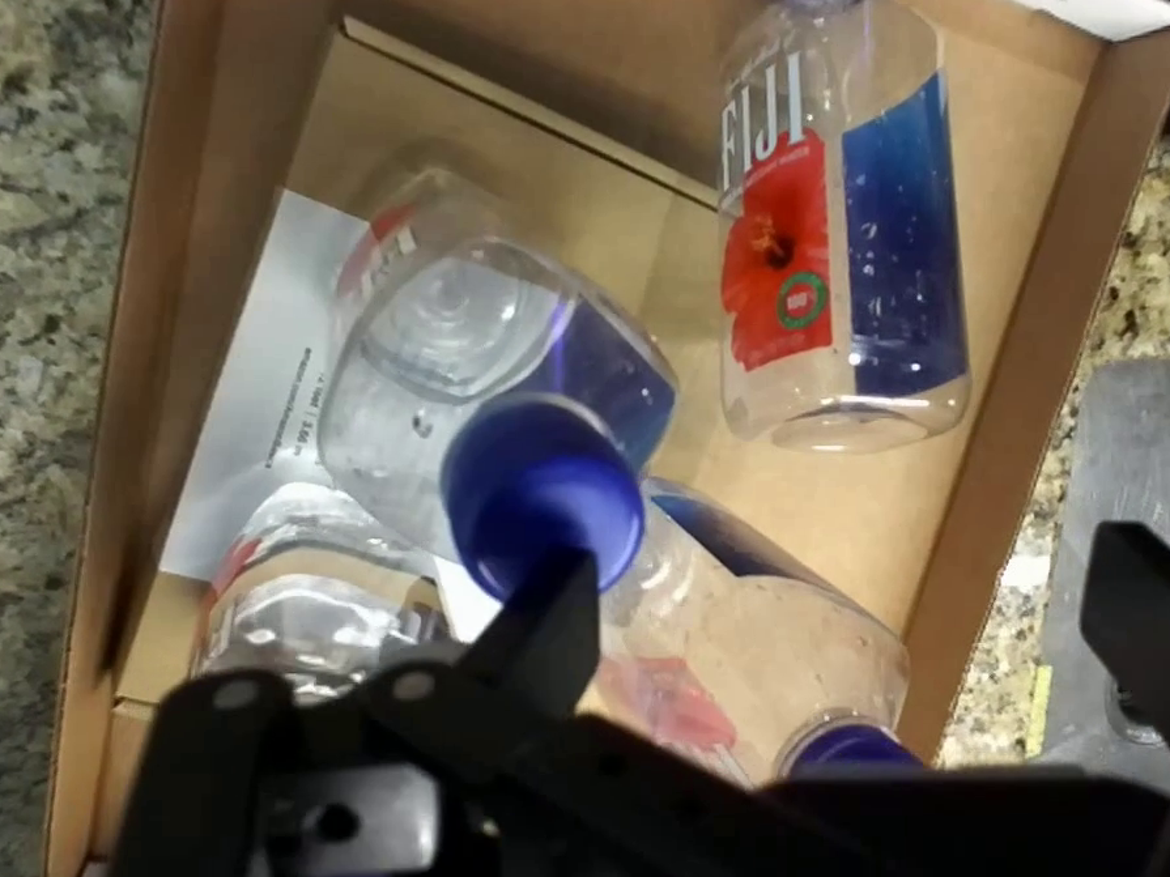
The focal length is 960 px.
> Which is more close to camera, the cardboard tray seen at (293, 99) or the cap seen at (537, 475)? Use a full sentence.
Between the cardboard tray seen at (293, 99) and the cap seen at (537, 475), the one that comes first in depth is the cap.
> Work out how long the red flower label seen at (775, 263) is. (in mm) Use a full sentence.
In real life, the red flower label seen at (775, 263) is about 61 millimetres long.
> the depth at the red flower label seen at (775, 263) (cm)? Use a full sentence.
The z-distance from the camera to the red flower label seen at (775, 263) is 27.2 centimetres.
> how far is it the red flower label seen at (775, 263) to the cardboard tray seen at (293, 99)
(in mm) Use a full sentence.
distance from the red flower label seen at (775, 263) to the cardboard tray seen at (293, 99) is roughly 161 millimetres
